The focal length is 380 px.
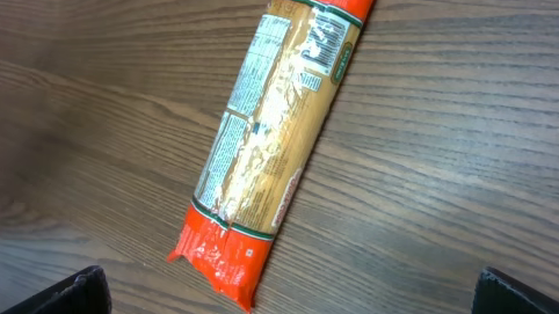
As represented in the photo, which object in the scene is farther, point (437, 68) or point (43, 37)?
point (43, 37)

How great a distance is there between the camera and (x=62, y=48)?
46.2cm

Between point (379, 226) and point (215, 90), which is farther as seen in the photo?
point (215, 90)

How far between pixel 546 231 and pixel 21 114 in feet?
1.866

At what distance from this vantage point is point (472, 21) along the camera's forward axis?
0.878 ft

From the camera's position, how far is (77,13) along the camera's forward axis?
45.8 centimetres

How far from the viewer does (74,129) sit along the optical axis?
1.433ft

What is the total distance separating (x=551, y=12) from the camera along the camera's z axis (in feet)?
0.809

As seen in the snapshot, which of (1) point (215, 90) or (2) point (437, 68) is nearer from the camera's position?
(2) point (437, 68)

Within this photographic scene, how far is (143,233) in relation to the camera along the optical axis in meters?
0.379

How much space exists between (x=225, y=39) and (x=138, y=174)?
16.2cm

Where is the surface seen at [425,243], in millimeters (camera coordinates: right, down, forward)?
(104, 62, 267)

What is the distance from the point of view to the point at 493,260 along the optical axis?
0.813ft

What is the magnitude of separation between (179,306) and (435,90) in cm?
29.0

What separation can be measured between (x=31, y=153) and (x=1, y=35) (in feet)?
0.626

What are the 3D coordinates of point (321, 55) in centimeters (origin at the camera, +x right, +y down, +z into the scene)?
(3.2, -7.7, 28.2)

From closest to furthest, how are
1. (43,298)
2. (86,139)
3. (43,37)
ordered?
(43,298), (86,139), (43,37)

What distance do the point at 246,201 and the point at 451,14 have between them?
20.9 cm

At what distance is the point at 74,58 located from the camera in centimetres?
45.1

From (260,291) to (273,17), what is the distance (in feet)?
0.735

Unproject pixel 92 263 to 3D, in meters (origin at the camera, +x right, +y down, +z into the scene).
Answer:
(-0.199, 0.113, 0.405)

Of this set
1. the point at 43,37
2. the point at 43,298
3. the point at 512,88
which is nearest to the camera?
the point at 43,298

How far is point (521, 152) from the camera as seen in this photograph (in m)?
0.247
